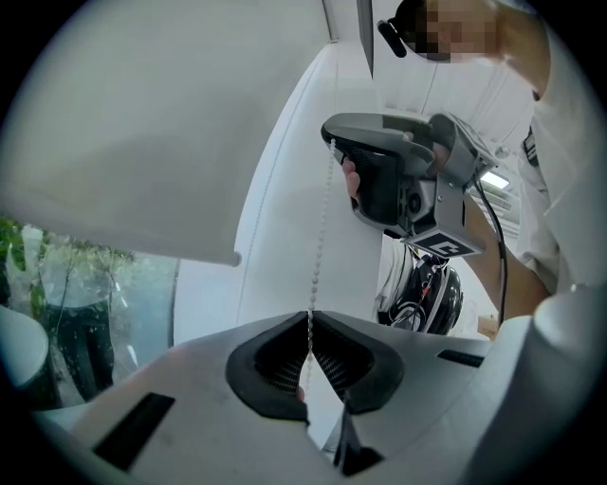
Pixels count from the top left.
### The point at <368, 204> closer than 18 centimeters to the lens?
yep

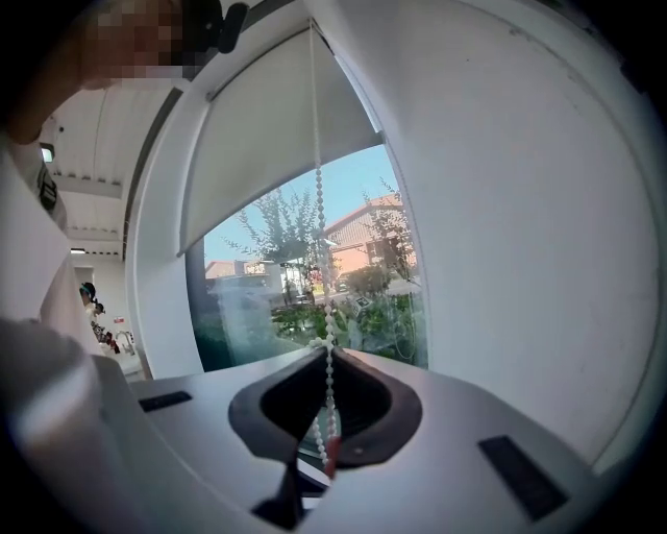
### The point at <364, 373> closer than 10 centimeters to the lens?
yep

